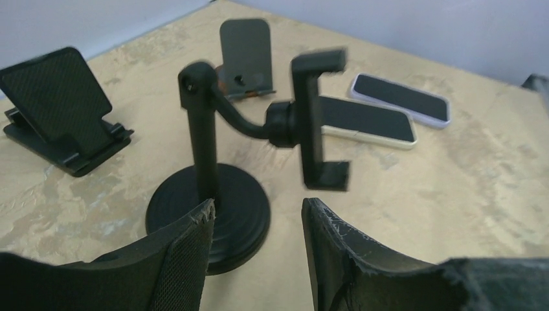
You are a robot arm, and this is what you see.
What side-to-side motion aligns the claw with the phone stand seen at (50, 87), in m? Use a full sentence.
With respect to the gripper tips, the lateral displacement of the phone stand seen at (50, 87) is 0.192m to the left.

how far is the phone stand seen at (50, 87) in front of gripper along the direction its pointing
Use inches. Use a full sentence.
The forward offset of the phone stand seen at (50, 87) from the gripper's fingertips along the gripper's pointing direction is 5.0in.

